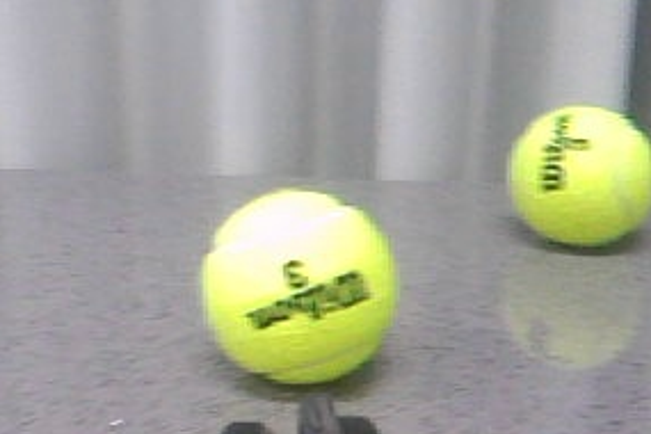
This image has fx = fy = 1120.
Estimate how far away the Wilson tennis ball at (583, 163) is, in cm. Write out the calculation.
Actual span ≈ 6.6 cm
Edges: (583, 106), (583, 245)
Span in pixels = 245 − 106 = 139 px
Distance from the camera = focal length × actual span ÷ span in pixels = 1120 × 6.6 ÷ 139 = 53.2 cm
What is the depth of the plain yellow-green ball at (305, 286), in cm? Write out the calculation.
Actual span ≈ 6.6 cm
Edges: (202, 286), (396, 286)
Span in pixels = 396 − 202 = 194 px
Distance from the camera = focal length × actual span ÷ span in pixels = 1120 × 6.6 ÷ 194 = 38.1 cm
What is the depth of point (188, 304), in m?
0.470
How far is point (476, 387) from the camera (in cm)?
39.7
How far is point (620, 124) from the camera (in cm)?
53.1
